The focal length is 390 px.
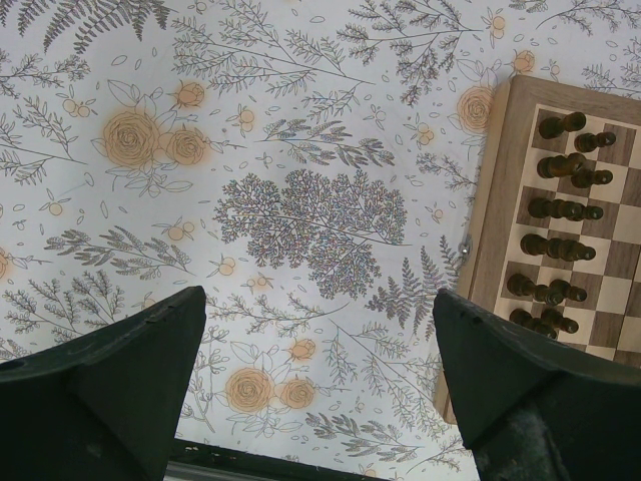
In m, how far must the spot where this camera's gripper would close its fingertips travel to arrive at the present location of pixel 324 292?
0.177

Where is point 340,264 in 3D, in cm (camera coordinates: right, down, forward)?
(1.5, 1.6, 32.4)

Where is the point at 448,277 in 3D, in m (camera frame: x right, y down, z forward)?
(0.109, 0.028, 0.338)

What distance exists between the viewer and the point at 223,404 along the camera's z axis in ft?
1.064

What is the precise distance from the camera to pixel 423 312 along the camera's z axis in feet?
1.110

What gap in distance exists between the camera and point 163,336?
110mm

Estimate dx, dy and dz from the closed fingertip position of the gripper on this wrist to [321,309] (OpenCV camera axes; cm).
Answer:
(0.1, 3.5, 17.7)

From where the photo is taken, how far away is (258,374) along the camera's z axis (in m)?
0.325

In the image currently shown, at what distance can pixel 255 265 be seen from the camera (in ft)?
1.035

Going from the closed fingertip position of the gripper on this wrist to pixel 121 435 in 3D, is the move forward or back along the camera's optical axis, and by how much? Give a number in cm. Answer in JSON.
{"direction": "back", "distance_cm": 6.2}

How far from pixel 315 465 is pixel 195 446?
10.5 centimetres

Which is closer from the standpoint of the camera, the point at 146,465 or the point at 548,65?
the point at 146,465

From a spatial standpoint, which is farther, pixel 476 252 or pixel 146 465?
pixel 476 252

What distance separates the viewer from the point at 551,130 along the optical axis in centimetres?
30.3

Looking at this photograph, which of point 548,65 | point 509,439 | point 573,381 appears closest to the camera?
point 573,381

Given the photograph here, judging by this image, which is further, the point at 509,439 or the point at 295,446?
the point at 295,446

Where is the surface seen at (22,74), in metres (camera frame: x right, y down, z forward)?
(-0.217, -0.123, 0.280)

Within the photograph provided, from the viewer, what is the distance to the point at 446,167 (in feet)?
1.073

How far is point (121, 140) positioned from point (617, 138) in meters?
0.394

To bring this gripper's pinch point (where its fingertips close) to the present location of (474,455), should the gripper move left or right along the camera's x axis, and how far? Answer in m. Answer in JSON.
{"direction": "right", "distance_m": 0.045}

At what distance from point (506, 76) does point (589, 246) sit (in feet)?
0.519

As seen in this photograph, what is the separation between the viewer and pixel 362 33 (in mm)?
307

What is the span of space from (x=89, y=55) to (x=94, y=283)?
17.0 centimetres

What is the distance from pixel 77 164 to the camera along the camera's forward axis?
0.291m

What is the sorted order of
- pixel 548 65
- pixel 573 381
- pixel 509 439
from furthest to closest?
pixel 548 65 > pixel 509 439 > pixel 573 381

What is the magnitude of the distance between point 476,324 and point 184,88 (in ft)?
0.906

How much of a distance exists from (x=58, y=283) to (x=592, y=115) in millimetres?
442
